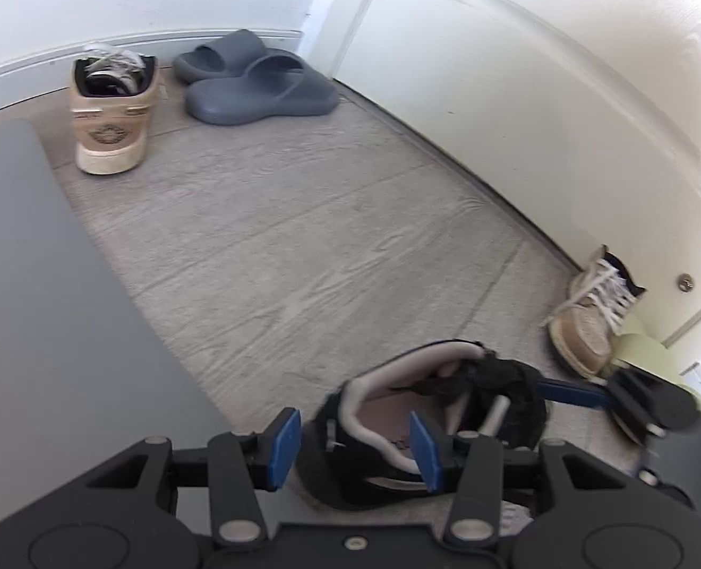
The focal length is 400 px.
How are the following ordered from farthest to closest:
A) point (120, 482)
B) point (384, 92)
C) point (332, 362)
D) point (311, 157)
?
point (384, 92) > point (311, 157) > point (332, 362) > point (120, 482)

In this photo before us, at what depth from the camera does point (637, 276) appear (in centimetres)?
52.6

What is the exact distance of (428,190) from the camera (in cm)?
57.0

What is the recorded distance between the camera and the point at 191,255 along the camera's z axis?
321 mm

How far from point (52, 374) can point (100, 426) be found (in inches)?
2.01

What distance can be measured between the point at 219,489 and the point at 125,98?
1.187ft

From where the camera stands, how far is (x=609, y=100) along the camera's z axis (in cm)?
45.1

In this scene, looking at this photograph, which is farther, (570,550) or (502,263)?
(502,263)

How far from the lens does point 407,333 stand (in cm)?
36.5

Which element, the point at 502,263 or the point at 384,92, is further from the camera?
the point at 384,92

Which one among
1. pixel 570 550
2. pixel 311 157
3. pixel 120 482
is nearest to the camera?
pixel 570 550

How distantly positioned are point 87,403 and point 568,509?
0.258 metres

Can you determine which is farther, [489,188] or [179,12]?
[489,188]

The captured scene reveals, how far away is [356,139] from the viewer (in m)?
0.585

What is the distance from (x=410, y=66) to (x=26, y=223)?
0.611 meters

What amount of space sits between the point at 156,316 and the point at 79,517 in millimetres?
241

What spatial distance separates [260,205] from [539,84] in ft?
1.493

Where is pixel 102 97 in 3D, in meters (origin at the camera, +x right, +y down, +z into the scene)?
(-0.238, -0.186, 0.298)

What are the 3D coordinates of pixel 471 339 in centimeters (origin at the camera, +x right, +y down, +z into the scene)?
(12.6, 5.7, 39.8)

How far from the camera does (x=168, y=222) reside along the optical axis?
13.14 inches

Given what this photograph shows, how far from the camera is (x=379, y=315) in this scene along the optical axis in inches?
14.40

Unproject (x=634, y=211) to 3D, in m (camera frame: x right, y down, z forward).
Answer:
(0.435, -0.123, 0.494)

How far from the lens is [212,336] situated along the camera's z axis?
0.281m
